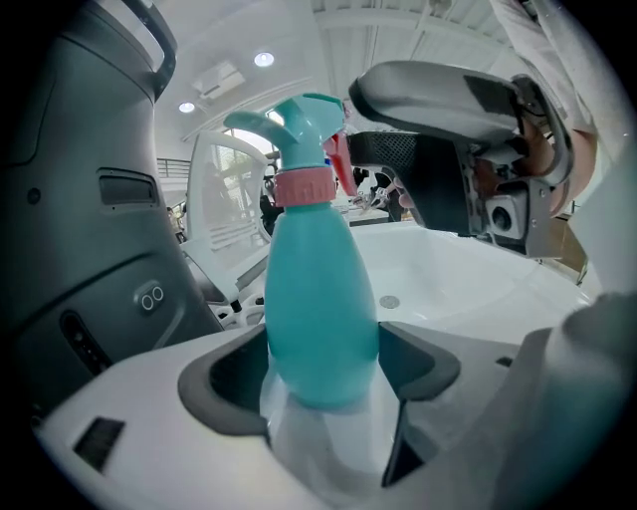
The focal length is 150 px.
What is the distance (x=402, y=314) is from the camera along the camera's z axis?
14.25 inches

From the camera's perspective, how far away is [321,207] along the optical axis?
0.082 metres

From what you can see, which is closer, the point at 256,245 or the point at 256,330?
the point at 256,330

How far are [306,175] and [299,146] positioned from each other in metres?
0.018

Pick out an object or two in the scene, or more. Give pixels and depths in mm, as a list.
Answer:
- pink collar (301, 186): 76 mm

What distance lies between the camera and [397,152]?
3.46 inches

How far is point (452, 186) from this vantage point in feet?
0.280

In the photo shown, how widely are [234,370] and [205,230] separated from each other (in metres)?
0.495

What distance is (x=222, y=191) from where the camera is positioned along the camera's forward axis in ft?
1.497

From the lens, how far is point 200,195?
0.367 metres

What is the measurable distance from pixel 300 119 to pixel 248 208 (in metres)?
0.681

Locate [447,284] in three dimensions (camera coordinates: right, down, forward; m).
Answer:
(0.380, 0.099, 0.367)

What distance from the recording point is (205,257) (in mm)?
406

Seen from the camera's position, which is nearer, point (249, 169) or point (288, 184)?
point (288, 184)

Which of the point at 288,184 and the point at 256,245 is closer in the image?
the point at 288,184

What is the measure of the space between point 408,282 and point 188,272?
62.6cm

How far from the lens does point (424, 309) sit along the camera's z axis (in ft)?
1.161

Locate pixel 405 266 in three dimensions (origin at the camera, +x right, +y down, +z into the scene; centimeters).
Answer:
(32.6, 5.8, 53.1)
